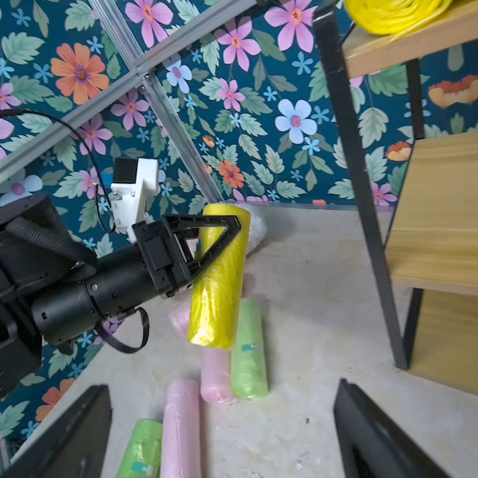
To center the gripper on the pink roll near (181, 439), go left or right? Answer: Left
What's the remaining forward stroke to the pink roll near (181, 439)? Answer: Roughly 16.1cm
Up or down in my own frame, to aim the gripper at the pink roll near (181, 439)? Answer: Down
